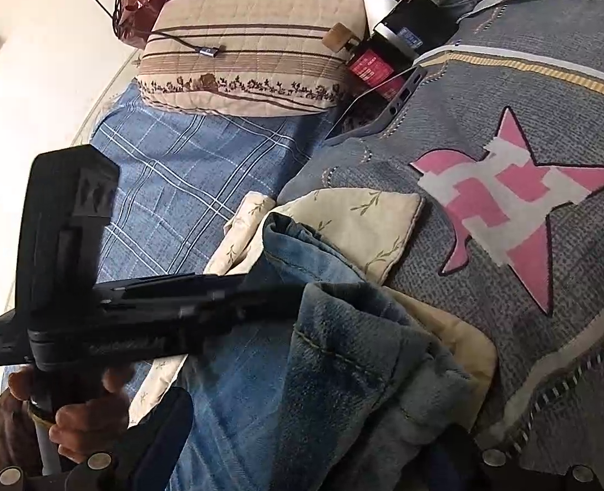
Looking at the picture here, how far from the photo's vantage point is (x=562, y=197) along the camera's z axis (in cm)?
10.0

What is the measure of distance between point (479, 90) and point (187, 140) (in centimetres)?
49.8

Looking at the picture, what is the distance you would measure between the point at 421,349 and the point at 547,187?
0.274ft

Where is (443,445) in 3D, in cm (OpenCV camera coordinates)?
(3.9, 5.2, 7.6)

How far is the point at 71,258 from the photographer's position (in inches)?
5.98

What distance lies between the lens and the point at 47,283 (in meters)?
0.14

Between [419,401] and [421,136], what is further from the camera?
[421,136]

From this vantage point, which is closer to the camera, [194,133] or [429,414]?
[429,414]

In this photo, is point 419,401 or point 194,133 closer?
point 419,401

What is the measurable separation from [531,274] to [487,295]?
1.8 centimetres

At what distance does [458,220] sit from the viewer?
137mm

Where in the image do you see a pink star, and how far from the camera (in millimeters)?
(514, 208), 117 millimeters

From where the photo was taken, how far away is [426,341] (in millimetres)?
92

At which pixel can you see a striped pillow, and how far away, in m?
(253, 31), 0.365 m

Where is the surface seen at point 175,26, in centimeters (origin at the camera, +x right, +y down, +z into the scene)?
(-16.6, -30.9, 38.0)

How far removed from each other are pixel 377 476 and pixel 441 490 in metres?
0.02

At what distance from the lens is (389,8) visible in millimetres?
316

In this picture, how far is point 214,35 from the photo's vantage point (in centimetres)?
37.3

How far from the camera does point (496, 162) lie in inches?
5.40
